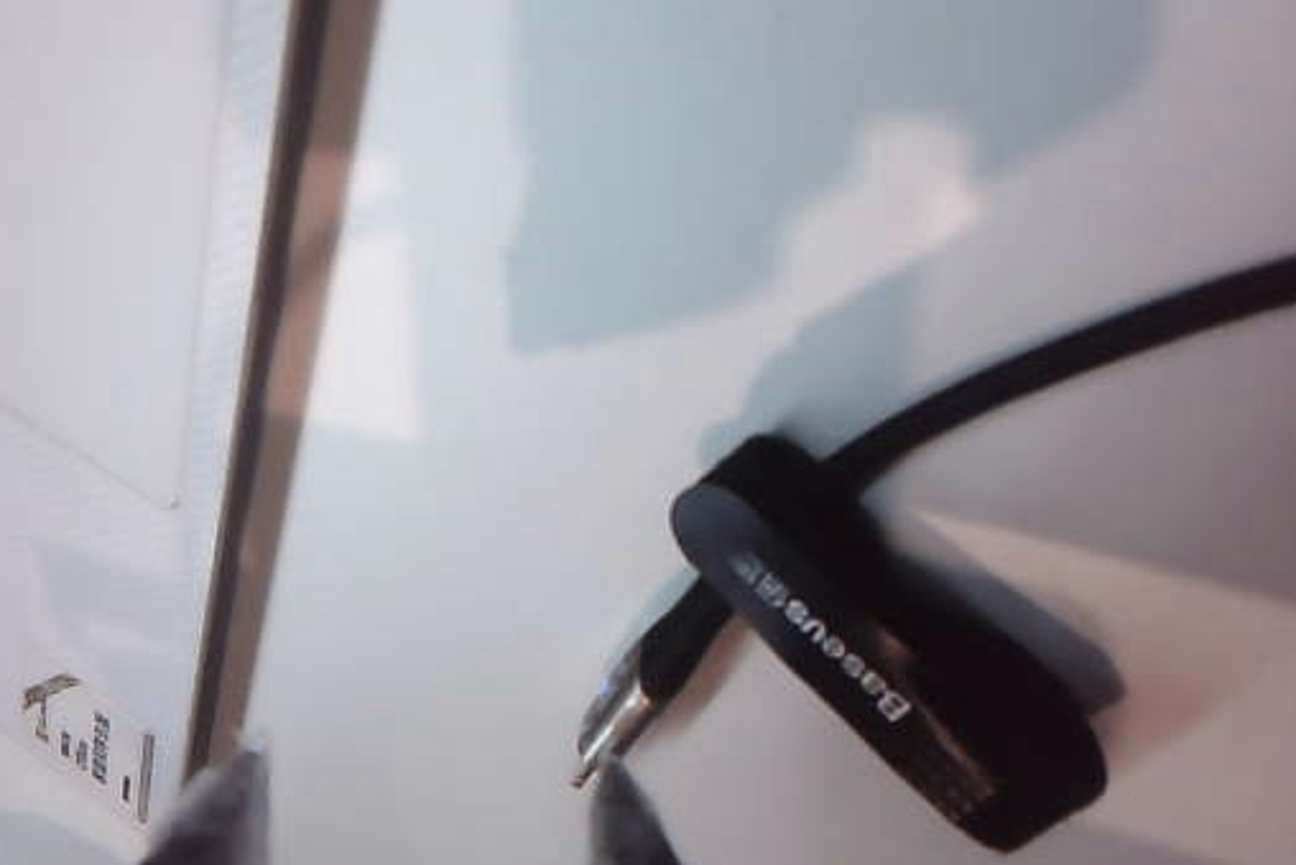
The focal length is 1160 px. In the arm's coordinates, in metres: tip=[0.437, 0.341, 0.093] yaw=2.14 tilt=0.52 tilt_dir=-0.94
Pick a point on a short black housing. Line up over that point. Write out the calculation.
Short black housing: pixel (623, 705)
Spot straight below the gripper: (667, 462)
Gap right in the picture: about 0.001 m
Gap up in the picture: about -0.029 m
Picture right, in the arm's axes = (cos(yaw), sin(yaw)) = (cos(2.14), sin(2.14)) = (-0.539, 0.842)
Picture up, in the arm's axes = (-sin(yaw), cos(yaw)) = (-0.842, -0.539)
Move = gap right * picture right + gap up * picture up = 0.001 * (-0.539, 0.842) + (-0.029) * (-0.842, -0.539) = (0.024, 0.016) m
New position = tip + move = (0.437, 0.341) + (0.024, 0.016) = (0.461, 0.357) m
Distance to move = sqrt(0.024^2 + 0.016^2) = 0.029 m
Lined up to begin with (within 0.02 m)? 0.029 >= 0.02, so no
